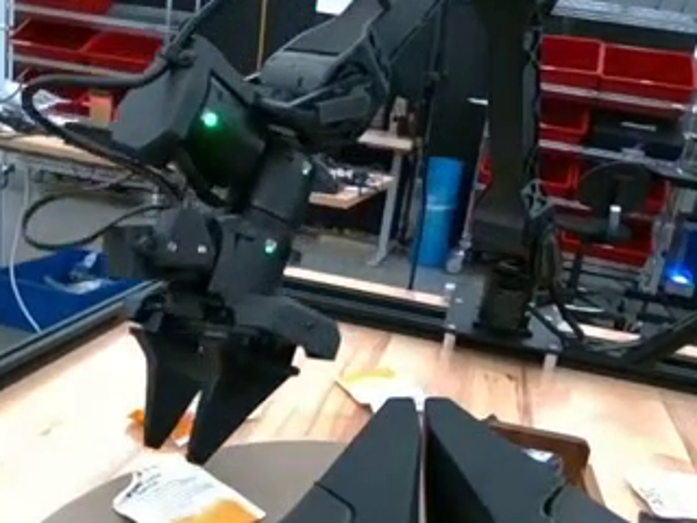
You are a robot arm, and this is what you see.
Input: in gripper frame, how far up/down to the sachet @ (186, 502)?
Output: down 18.9 centimetres
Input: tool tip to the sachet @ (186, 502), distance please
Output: 33.3 centimetres
